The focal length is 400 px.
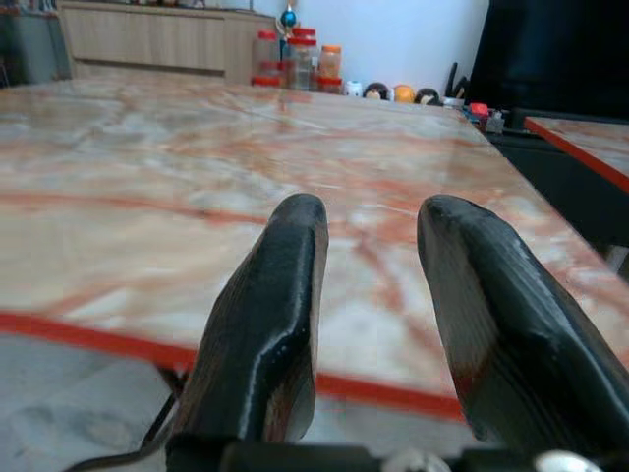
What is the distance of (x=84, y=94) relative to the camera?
802 mm

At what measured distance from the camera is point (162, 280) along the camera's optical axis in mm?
265

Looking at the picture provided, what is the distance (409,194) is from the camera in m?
0.456

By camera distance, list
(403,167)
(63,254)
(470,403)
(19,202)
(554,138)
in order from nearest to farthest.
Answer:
(470,403) < (63,254) < (19,202) < (403,167) < (554,138)

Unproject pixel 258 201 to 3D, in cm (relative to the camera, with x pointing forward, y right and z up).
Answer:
(39.4, -5.4, 3.1)

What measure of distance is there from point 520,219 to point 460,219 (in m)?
0.380

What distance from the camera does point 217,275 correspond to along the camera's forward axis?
0.276m

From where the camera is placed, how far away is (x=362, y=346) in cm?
22.6

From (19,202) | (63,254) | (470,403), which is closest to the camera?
(470,403)

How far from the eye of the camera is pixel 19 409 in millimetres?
953

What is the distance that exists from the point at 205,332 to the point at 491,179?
1.785 ft

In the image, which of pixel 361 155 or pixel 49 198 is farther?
pixel 361 155

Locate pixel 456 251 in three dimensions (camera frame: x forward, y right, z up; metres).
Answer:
(0.075, 0.027, -0.003)

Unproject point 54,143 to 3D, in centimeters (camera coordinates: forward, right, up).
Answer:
(49.4, -32.2, 11.2)

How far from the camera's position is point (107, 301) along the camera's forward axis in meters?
0.242

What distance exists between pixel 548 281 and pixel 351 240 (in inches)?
10.73

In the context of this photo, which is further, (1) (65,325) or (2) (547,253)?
(2) (547,253)

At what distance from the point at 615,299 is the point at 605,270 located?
0.047m

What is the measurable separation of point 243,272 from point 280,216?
0.065ft

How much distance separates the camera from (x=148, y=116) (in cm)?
67.8

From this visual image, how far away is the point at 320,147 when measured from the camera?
605mm

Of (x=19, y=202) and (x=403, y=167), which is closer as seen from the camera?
(x=19, y=202)
